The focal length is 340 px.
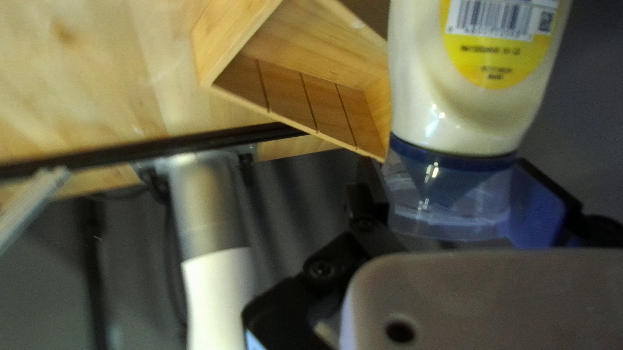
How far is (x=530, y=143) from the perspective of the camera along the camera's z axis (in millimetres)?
575

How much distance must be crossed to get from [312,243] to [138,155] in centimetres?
43.7

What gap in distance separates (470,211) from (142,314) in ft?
2.647

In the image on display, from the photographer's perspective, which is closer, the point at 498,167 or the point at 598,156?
the point at 498,167

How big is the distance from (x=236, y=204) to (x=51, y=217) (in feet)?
1.853

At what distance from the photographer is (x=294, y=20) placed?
30.3 centimetres

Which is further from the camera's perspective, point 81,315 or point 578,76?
point 81,315

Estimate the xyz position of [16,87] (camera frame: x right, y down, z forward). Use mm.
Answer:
(-259, -74, 305)

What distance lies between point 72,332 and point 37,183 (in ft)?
1.570

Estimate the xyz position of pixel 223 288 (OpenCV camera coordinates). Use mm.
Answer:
(-108, 156, 446)

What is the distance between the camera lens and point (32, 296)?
726mm

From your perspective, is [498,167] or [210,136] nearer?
[498,167]

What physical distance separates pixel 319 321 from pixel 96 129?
399 millimetres

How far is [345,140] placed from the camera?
1.257 feet

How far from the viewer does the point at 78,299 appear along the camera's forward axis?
739 mm

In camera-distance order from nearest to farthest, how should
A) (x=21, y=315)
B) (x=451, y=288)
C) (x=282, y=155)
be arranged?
(x=451, y=288) < (x=282, y=155) < (x=21, y=315)

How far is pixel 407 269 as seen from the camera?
75 mm

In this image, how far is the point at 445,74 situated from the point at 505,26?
0.022 metres

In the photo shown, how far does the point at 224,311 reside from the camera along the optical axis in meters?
0.434

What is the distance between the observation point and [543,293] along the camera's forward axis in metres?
0.069

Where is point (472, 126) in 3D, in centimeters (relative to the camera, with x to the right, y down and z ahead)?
(5.8, -1.5, 11.8)

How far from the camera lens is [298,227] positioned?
0.775 metres

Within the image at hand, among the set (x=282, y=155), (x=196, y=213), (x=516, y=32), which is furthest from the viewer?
(x=282, y=155)
